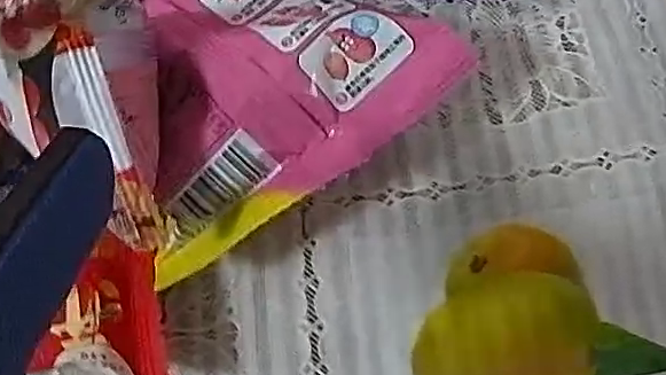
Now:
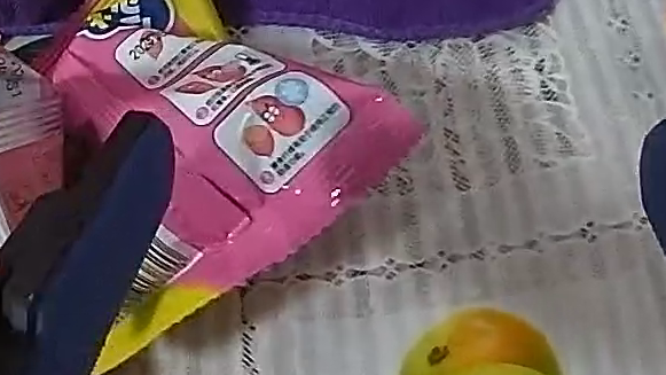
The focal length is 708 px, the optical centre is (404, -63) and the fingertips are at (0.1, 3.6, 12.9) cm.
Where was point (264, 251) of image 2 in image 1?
[335, 164]
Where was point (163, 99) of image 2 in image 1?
[250, 31]
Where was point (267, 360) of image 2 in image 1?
[327, 271]
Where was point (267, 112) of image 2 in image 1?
[343, 42]
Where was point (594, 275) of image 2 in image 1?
[610, 198]
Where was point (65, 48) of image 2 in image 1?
out of view
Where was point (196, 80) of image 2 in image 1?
[277, 17]
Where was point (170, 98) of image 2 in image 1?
[257, 30]
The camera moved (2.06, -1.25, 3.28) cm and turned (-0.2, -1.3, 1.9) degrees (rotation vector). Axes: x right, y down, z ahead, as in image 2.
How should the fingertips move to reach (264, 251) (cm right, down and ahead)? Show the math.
Match in image 1: (335, 164)
Lens distortion: too large to triangulate
Estimated depth: about 14.5 cm
Right of the camera: about -3.1 cm
Down from the camera: about 7.0 cm
Offset = (right, down, depth) - fingertips = (-3.1, 7.0, 14.5) - (0.1, 3.6, 12.9) = (-3.2, 3.4, 1.6) cm
Would closing now pinch that exact spot? no
